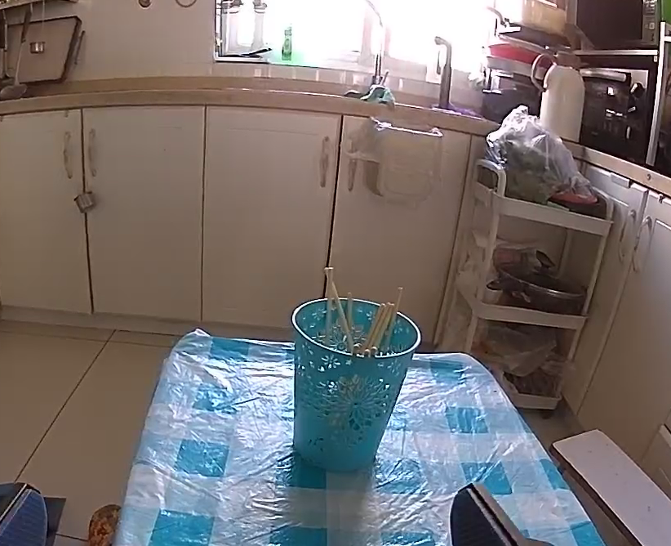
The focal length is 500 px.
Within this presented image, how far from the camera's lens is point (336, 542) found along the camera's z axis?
43.1cm

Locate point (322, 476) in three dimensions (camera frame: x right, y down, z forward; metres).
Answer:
(-0.010, 0.219, 0.517)

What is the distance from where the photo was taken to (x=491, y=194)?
1213 mm

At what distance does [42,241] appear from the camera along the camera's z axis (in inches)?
54.77

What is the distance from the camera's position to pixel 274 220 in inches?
56.16

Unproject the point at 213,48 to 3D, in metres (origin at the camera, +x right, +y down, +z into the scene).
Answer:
(-0.419, -0.857, 1.724)

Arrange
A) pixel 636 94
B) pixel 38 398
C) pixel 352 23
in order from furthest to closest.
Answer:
pixel 352 23
pixel 636 94
pixel 38 398

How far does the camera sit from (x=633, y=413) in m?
1.044

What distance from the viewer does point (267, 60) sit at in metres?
1.783

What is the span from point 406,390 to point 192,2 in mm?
1639

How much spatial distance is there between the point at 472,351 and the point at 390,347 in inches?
33.80

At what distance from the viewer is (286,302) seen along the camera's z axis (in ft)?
5.002

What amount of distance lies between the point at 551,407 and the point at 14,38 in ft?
7.415

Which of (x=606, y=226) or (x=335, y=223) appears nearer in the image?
(x=606, y=226)

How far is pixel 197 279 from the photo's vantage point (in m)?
1.484

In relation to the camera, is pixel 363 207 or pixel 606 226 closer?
pixel 606 226

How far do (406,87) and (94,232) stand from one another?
1.233 meters
